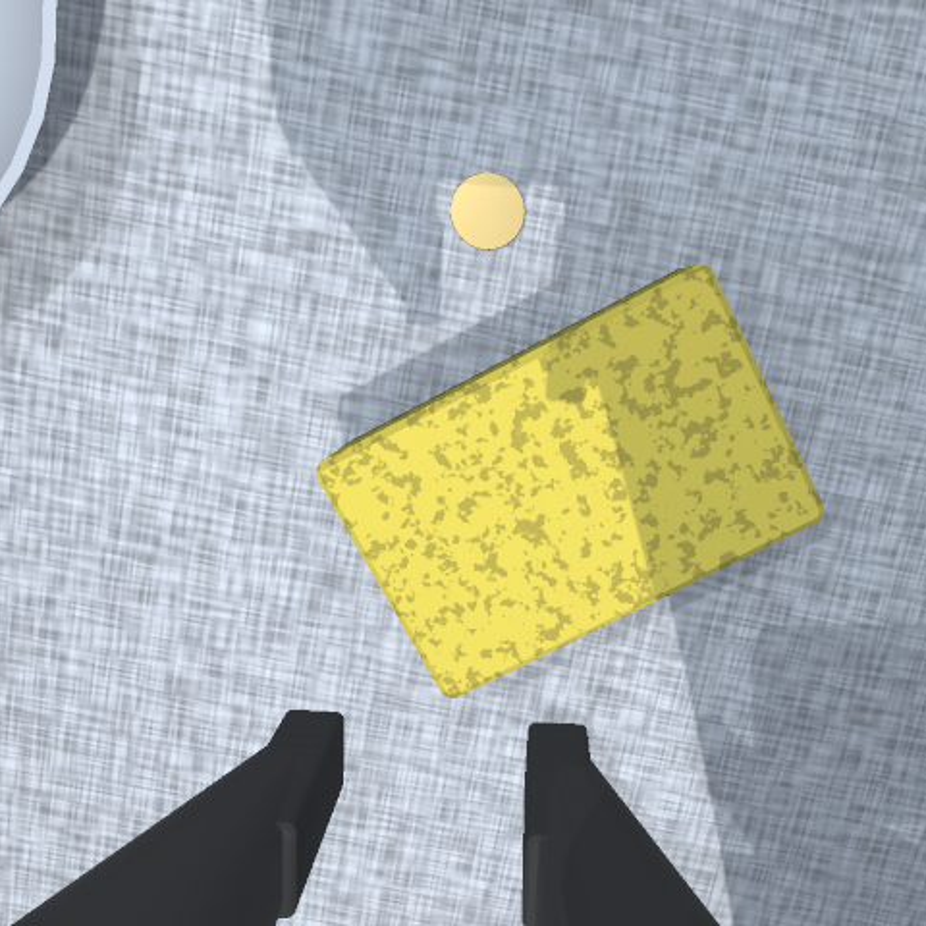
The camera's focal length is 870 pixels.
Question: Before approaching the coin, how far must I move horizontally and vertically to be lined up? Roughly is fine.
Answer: right: 0 centimetres and up: 8 centimetres

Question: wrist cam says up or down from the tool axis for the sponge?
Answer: up

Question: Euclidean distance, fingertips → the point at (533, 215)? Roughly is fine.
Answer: 15 centimetres

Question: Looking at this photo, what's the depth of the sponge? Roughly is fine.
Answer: 21 centimetres

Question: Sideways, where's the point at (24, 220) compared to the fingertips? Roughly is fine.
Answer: left: 12 centimetres

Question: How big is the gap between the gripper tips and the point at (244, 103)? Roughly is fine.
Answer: 18 centimetres

